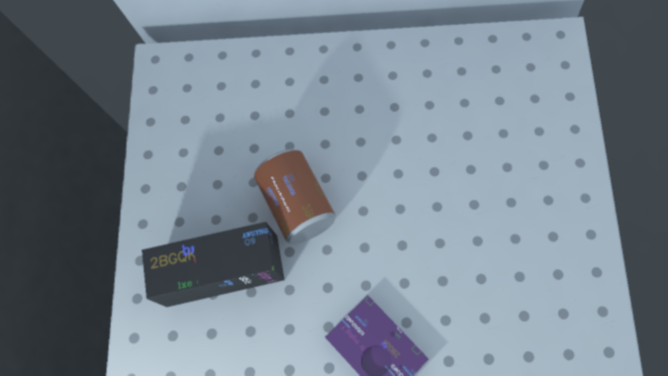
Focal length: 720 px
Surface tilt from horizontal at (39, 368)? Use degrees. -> 90 deg
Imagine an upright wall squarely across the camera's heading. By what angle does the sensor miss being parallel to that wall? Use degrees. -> 72 deg
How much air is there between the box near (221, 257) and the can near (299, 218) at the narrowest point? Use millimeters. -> 9 millimetres
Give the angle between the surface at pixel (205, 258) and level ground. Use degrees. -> 0 deg
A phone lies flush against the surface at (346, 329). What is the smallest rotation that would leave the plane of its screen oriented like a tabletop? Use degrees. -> 0 deg
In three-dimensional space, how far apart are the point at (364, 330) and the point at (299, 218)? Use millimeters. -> 168 millimetres
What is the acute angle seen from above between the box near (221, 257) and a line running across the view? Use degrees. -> 11 deg
